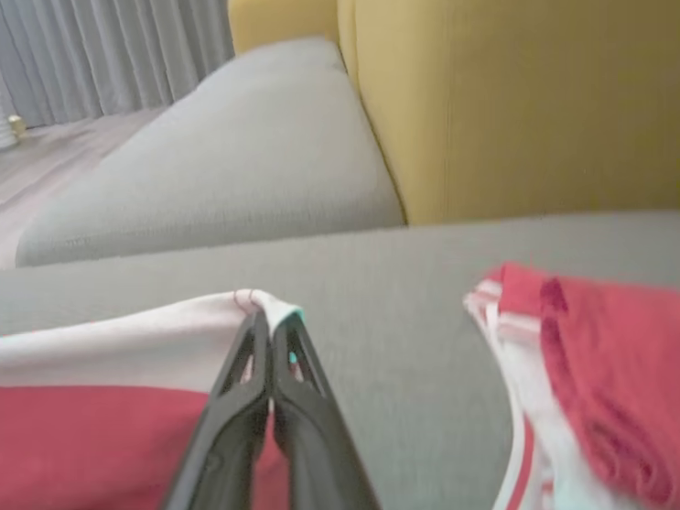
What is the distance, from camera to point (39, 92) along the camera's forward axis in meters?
3.447

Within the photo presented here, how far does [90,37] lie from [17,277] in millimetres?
3739

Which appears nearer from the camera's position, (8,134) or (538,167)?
(538,167)

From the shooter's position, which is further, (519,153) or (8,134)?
(8,134)

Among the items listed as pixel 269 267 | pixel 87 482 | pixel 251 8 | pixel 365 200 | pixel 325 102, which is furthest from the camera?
pixel 251 8

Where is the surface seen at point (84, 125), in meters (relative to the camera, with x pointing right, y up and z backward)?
(-1.975, 1.015, -3.319)

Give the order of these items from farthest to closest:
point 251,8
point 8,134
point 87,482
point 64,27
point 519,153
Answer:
1. point 64,27
2. point 8,134
3. point 251,8
4. point 519,153
5. point 87,482

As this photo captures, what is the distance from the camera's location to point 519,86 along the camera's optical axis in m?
0.458

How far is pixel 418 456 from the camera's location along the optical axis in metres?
0.195

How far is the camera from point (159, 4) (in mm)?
3262

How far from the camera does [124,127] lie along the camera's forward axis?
2.959 meters

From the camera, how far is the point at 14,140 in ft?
9.791

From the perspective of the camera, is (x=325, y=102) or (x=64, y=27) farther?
(x=64, y=27)

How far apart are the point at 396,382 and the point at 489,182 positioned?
1.086ft

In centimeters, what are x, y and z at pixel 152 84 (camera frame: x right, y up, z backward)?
(-149.2, 136.4, -351.5)

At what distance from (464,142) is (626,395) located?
0.349 meters

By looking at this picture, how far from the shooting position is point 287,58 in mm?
1854

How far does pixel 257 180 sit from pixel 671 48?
0.440m

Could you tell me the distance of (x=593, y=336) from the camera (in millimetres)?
209

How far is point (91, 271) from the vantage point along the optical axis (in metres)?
0.386

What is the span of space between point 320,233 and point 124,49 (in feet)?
11.850

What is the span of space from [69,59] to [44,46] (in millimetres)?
203

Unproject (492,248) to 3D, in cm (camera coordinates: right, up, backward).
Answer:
(11.4, 0.4, -36.6)
